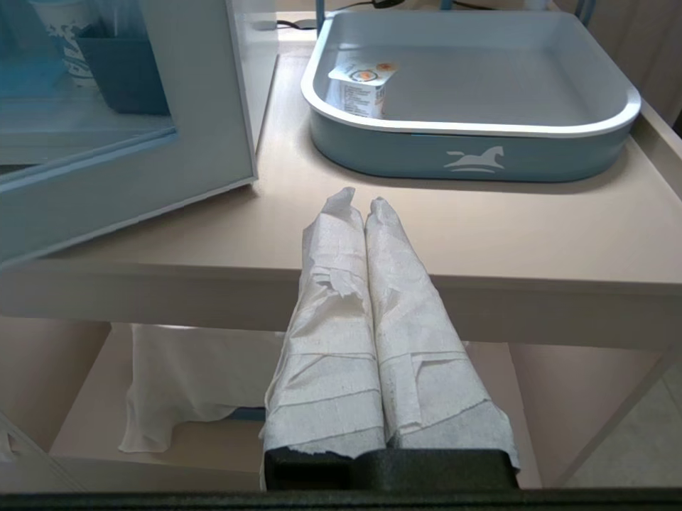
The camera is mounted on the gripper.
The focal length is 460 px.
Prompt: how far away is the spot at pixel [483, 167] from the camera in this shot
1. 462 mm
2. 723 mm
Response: 1.

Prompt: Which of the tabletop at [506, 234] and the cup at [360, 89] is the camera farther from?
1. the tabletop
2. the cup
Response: 2.

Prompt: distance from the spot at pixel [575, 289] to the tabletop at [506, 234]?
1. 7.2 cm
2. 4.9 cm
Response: 1.

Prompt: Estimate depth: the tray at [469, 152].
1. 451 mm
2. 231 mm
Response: 1.

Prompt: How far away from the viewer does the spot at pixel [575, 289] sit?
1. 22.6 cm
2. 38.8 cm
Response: 2.

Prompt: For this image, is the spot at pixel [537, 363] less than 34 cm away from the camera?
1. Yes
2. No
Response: 2.

